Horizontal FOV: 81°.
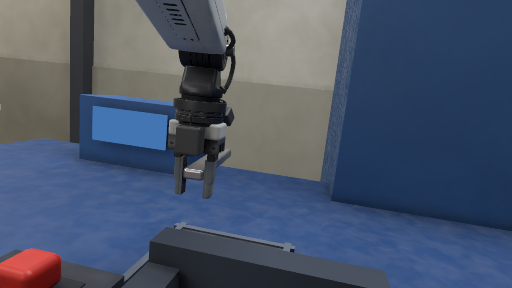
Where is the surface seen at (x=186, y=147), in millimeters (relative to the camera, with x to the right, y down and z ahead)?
(-86, 4, 374)

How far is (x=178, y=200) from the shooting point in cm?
75.9

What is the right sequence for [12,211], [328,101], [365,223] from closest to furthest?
[12,211]
[365,223]
[328,101]

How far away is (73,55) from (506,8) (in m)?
4.119

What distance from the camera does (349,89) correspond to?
0.826 metres

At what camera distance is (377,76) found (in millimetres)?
807

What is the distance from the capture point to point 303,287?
0.239 m

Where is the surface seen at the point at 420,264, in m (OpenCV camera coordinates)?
(0.312, 0.228, 0.572)

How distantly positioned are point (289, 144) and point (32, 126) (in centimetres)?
350.2

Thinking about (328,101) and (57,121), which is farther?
(57,121)

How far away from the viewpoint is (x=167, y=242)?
0.263 metres

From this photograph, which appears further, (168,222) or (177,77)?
(177,77)

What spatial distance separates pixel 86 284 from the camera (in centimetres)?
30.2

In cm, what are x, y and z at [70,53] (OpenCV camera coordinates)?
(-224.5, -109.5, 365.0)

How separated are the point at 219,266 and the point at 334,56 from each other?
3414mm

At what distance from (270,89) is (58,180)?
275.5 centimetres

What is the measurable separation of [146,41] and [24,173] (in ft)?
10.957

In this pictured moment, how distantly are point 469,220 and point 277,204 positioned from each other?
0.519 meters

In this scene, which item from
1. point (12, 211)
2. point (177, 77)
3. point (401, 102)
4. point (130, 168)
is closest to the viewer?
point (12, 211)

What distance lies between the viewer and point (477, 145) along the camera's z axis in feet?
2.563

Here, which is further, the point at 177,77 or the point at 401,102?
the point at 177,77

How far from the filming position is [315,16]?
3.343 metres

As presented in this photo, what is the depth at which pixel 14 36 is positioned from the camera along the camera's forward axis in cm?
417.5
